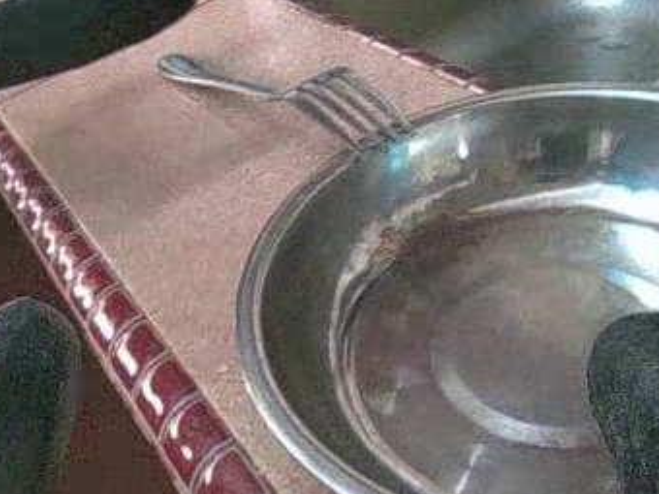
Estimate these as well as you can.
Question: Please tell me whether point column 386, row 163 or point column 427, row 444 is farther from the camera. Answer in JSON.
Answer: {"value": "point column 386, row 163"}

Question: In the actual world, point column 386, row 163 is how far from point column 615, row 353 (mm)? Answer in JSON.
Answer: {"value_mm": 134}

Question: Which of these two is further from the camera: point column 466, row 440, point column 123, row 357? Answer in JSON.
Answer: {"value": "point column 123, row 357"}

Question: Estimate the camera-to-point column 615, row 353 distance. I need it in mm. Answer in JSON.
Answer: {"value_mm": 95}

